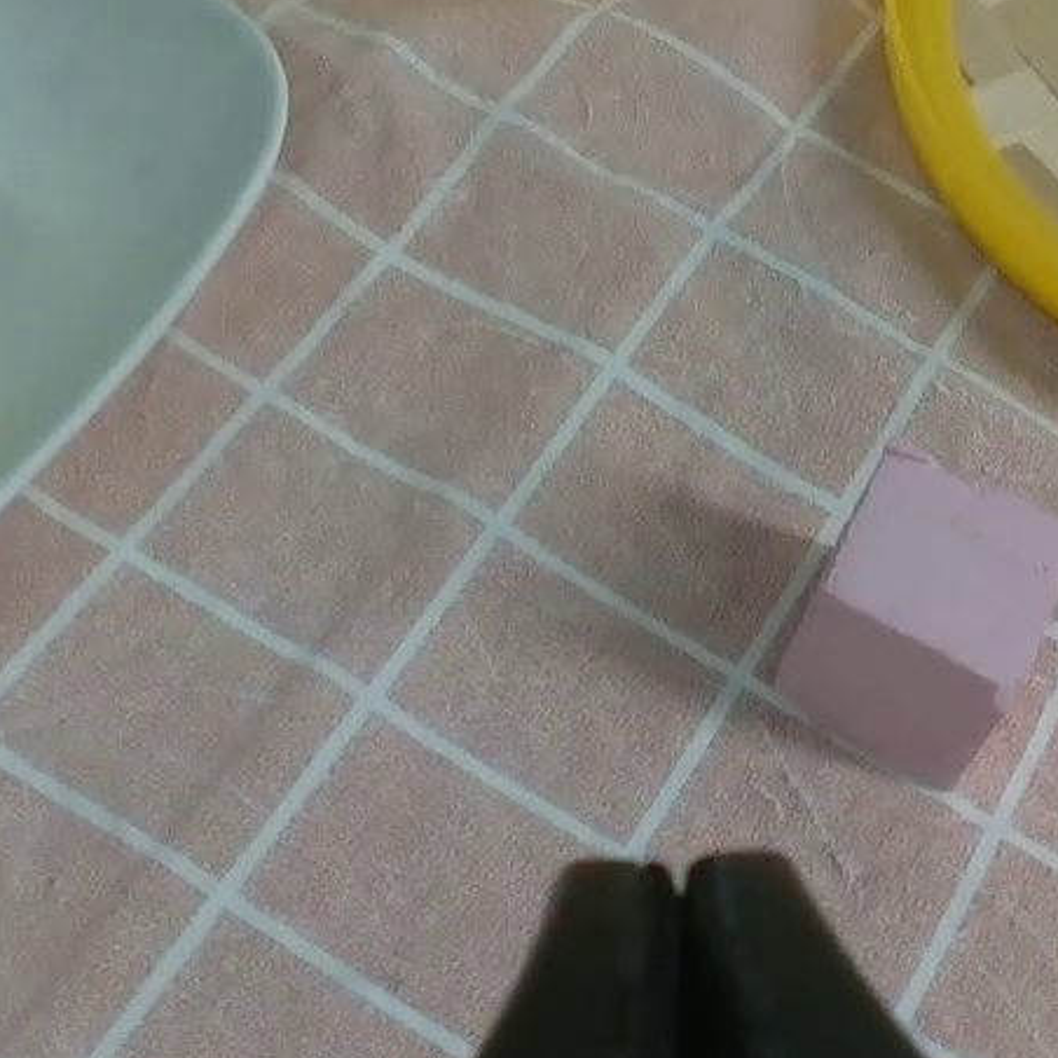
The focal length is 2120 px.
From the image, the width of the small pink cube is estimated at 0.034 m.
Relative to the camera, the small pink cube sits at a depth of 0.326 m.
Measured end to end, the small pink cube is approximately 0.048 m.
